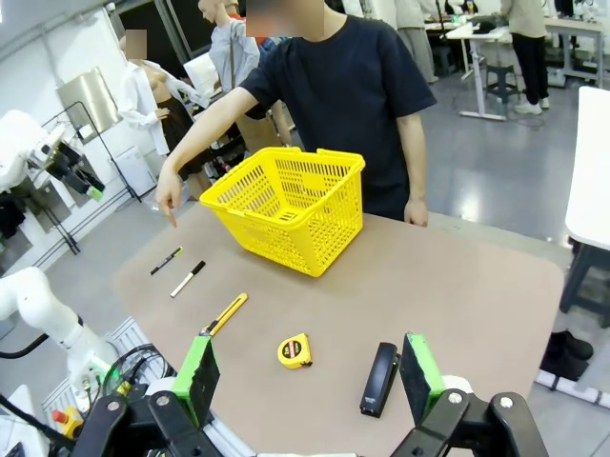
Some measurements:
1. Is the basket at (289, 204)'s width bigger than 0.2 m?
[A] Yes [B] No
[A]
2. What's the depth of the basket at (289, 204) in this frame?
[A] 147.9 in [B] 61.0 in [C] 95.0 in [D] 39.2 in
[D]
